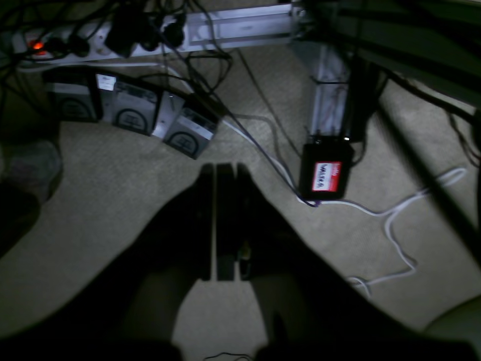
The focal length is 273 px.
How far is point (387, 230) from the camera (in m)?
0.818
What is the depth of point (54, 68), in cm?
52.7
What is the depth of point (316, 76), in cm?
52.0
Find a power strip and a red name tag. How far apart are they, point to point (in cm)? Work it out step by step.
Power strip: at (95, 37), depth ≈ 44.4 cm
Red name tag: at (326, 172), depth ≈ 59.1 cm
Offset across the image ≈ 48.8 cm
Depth offset = 59.1 - 44.4 = 14.7 cm
Distance = √(offset across the image² + depth offset²) = √(48.8² + 14.7²) = 51.0 cm
